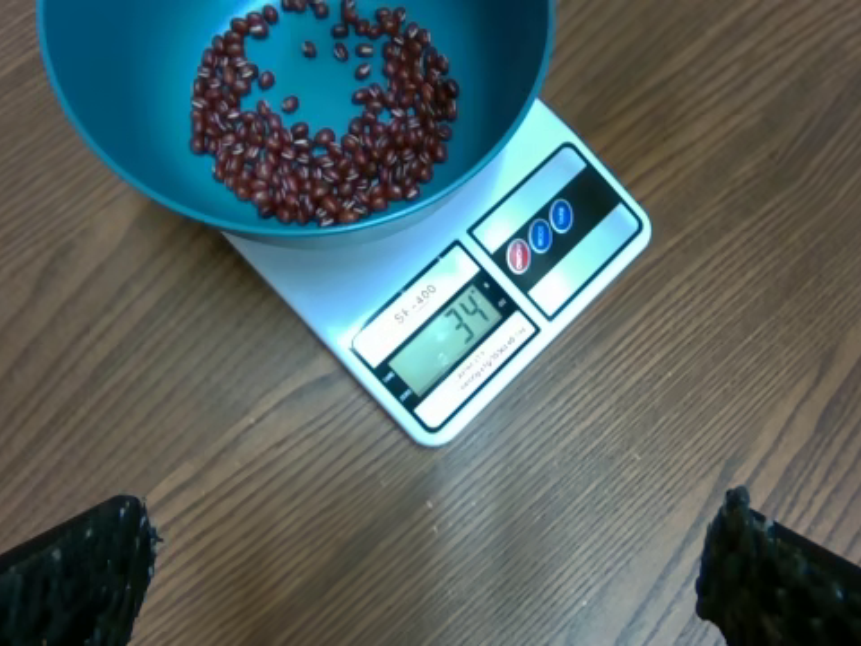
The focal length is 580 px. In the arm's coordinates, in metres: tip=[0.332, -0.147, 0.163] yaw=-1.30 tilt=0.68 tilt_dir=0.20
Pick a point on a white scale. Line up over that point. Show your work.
White scale: pixel (436, 304)
Where the gripper would land: (412, 483)
Gap right in the image ≈ 0.009 m
Gap up in the image ≈ 0.077 m
Image right, in the arm's axes = (cos(yaw), sin(yaw)) = (cos(-1.30), sin(-1.30)) = (0.267, -0.964)
Image up, in the arm's axes = (-sin(yaw), cos(yaw)) = (0.964, 0.267)
Move = gap right * image right + gap up * image up = 0.009 * (0.267, -0.964) + 0.077 * (0.964, 0.267) = (0.077, 0.012) m
Target = tip + move = (0.332, -0.147) + (0.077, 0.012) = (0.409, -0.135) m
Length of the move = sqrt(0.077^2 + 0.012^2) = 0.078 m
Lined up to begin with (within 0.02 m)? 0.078 >= 0.02, so no
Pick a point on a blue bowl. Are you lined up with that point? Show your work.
Blue bowl: pixel (124, 45)
Where the gripper would land: (412, 483)
Gap right in the image ≈ -0.111 m
Gap up in the image ≈ 0.161 m
Image right, in the arm's axes = (cos(yaw), sin(yaw)) = (cos(-1.30), sin(-1.30)) = (0.267, -0.964)
Image up, in the arm's axes = (-sin(yaw), cos(yaw)) = (0.964, 0.267)
Move = gap right * image right + gap up * image up = -0.111 * (0.267, -0.964) + 0.161 * (0.964, 0.267) = (0.126, 0.150) m
Target = tip + move = (0.332, -0.147) + (0.126, 0.150) = (0.458, 0.003) m
Length of the move = sqrt(0.126^2 + 0.150^2) = 0.196 m
Lined up (within 0.02 m)? 0.196 >= 0.02, so no
